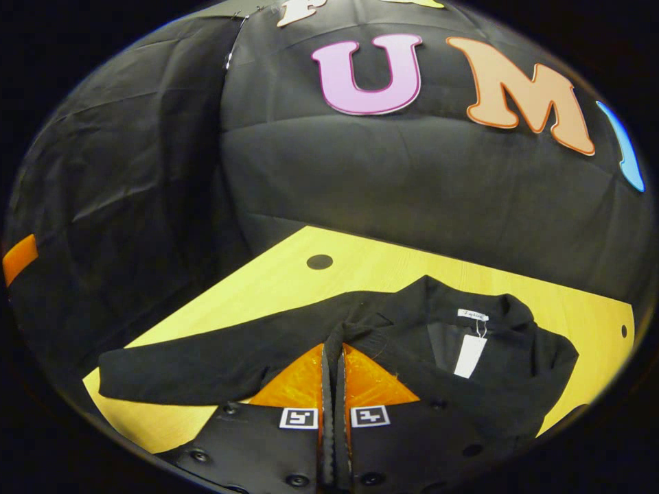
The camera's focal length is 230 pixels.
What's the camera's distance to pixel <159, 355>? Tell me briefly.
The camera is 21.1 centimeters from pixel <159, 355>.

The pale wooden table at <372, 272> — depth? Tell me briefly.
It's 42.0 centimeters away.

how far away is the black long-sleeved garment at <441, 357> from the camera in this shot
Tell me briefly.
Looks like 22.1 centimeters.

